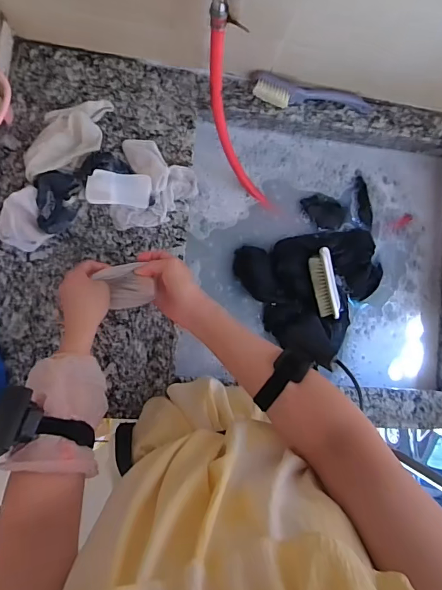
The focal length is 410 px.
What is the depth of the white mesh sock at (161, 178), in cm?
67.7
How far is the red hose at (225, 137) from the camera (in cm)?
70.1
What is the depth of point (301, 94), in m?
0.71
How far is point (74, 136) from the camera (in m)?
0.63
